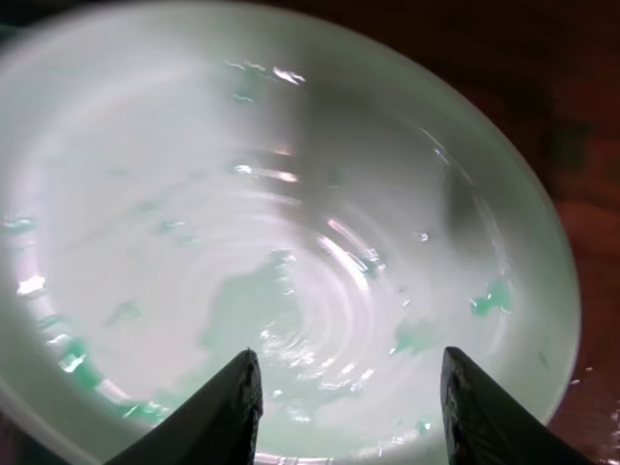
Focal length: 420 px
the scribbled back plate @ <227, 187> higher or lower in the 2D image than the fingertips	higher
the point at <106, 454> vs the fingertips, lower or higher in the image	lower
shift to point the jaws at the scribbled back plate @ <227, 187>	left 40 mm, then up 25 mm
